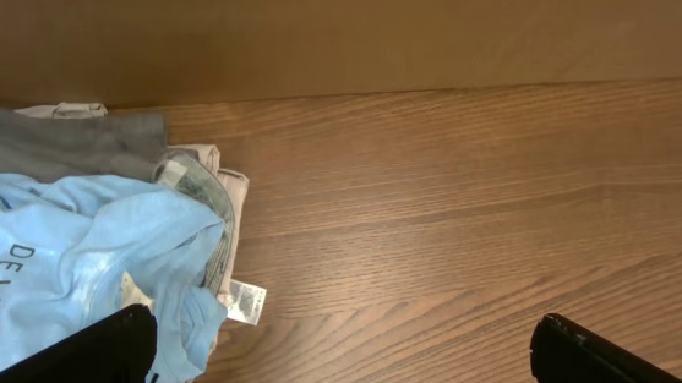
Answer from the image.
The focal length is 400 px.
[request] Which of pixel 427,44 and pixel 22,261 is the camera farther from?
(A) pixel 427,44
(B) pixel 22,261
[reply] A
[request] Range to pixel 27,328?
(A) 0.185 m
(B) 0.262 m
[reply] B
[request] Give me the range from the camera to pixel 192,256.
(A) 3.107 m
(B) 0.664 m
(C) 1.437 m
(D) 0.307 m
[reply] D
[request] What depth would a depth sensor at the camera report for pixel 211,63?
(A) 0.382 m
(B) 0.246 m
[reply] A
[request] What's the camera's distance to pixel 89,74?
(A) 0.369 m
(B) 0.617 m
[reply] A
